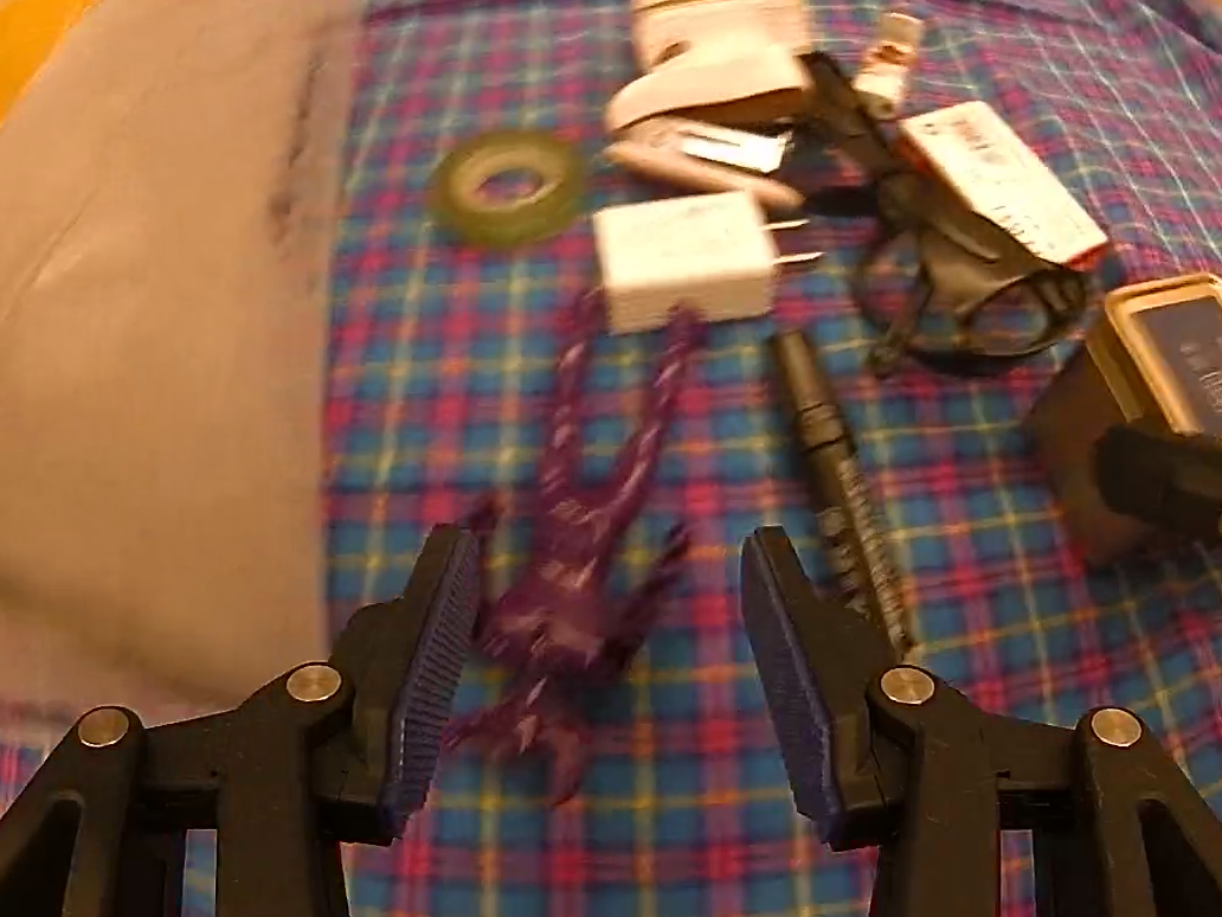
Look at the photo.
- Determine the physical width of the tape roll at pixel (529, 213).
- approximately 49 mm
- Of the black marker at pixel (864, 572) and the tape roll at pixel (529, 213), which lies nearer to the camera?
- the black marker
